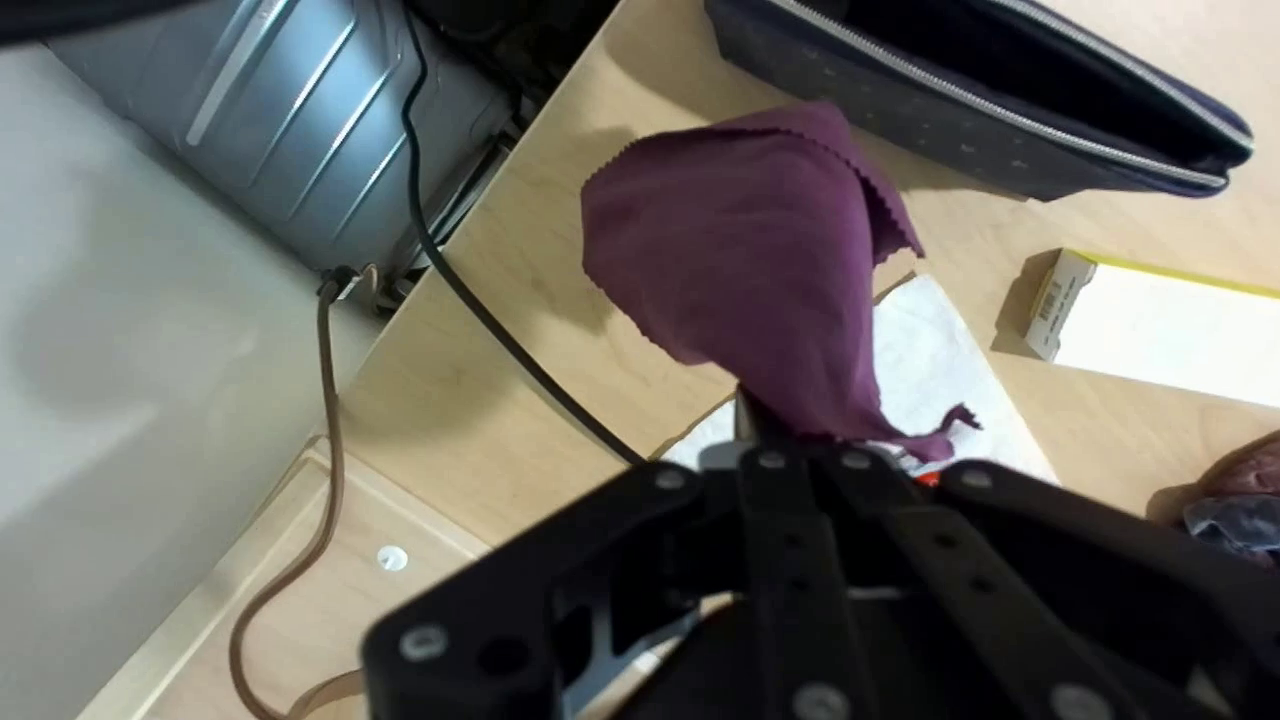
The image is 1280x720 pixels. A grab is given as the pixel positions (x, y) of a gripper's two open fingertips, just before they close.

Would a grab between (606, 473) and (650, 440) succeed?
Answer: No

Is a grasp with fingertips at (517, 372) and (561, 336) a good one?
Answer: Yes

